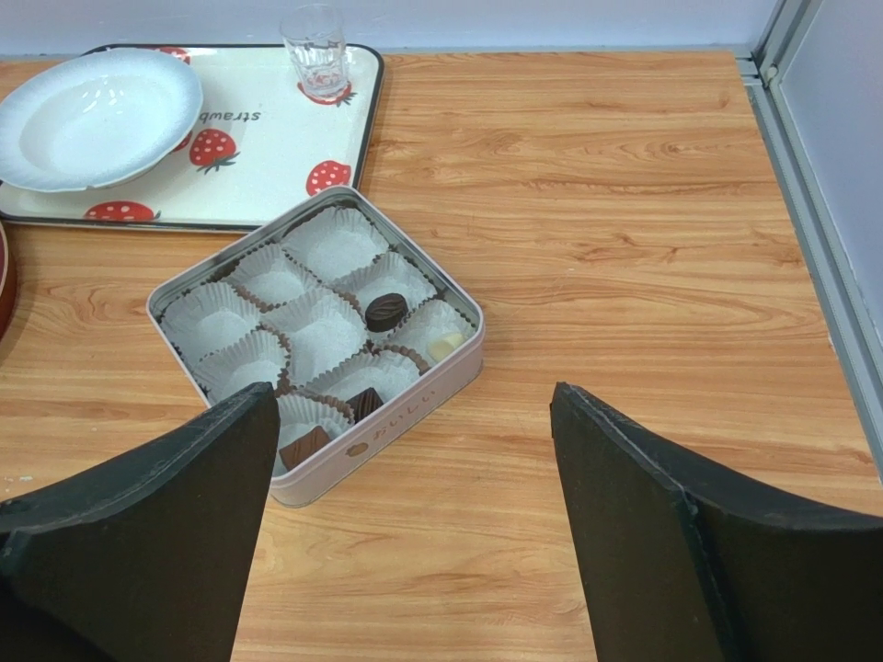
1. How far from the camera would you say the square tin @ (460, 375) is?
41.4 centimeters
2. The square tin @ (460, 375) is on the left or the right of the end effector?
Right
